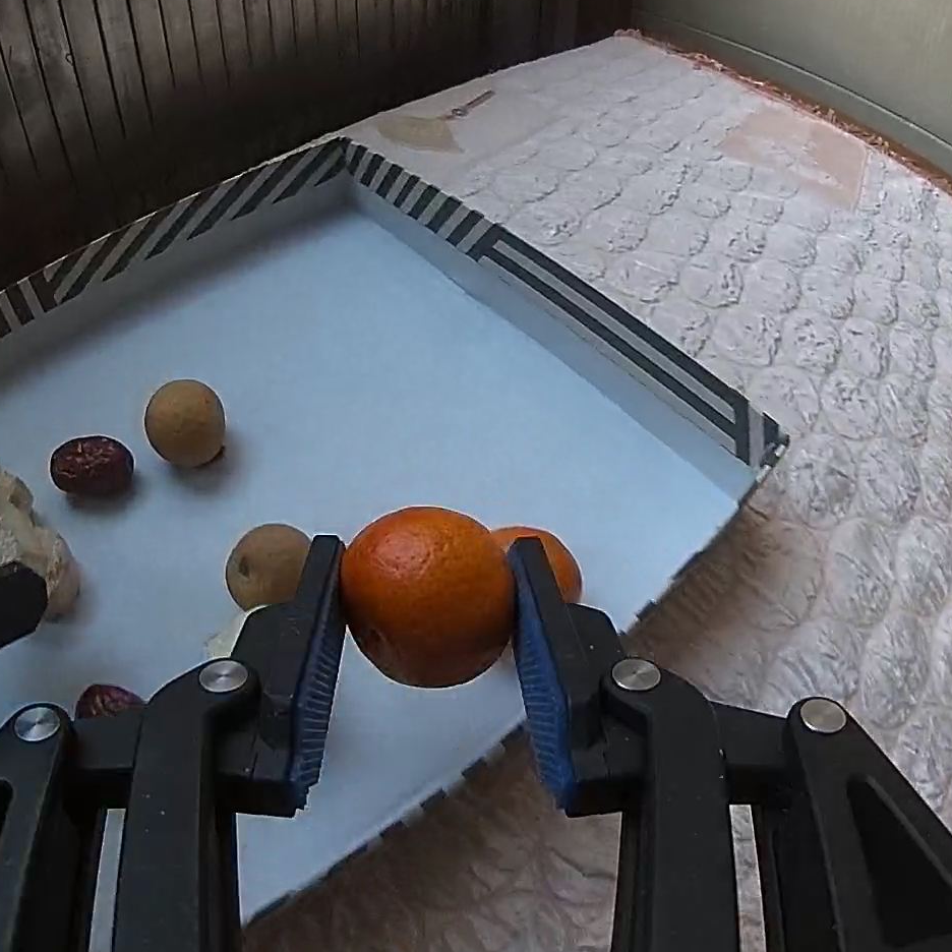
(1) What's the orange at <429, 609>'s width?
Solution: 1.2 inches
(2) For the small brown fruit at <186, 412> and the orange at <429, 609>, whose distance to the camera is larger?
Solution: the small brown fruit
